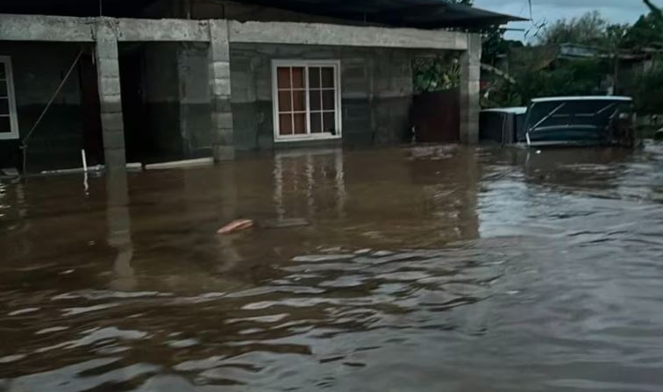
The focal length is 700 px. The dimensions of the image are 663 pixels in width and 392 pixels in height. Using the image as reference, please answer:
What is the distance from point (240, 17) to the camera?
1576cm

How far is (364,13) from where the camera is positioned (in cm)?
1679

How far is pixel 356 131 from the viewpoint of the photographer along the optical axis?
17.7m

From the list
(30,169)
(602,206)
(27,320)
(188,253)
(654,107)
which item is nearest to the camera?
(27,320)

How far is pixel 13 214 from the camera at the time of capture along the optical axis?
26.6 feet

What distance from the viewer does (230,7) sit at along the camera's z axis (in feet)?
51.0

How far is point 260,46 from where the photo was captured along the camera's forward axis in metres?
15.6

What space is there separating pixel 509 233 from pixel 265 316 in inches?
117

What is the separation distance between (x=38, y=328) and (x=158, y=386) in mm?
1230

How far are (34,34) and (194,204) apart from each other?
5.21 m

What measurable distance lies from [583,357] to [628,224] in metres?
3.65

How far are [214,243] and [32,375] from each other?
2.98 meters

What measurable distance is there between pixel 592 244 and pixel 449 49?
11.6 metres

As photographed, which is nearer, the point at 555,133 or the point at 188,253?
the point at 188,253

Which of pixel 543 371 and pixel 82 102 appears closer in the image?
pixel 543 371

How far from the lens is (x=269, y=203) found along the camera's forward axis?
8574 millimetres

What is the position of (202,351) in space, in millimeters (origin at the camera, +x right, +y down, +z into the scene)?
(-672, 807, 3623)

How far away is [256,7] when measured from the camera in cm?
1599

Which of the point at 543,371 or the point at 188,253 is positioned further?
the point at 188,253

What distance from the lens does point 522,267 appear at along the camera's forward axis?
5129 millimetres

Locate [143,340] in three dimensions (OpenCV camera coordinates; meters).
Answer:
(-1.02, 0.79, 3.78)

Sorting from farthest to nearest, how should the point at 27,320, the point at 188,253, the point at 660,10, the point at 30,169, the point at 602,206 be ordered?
the point at 660,10 → the point at 30,169 → the point at 602,206 → the point at 188,253 → the point at 27,320

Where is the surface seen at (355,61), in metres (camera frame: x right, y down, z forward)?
(0.60, -3.33, 17.47)
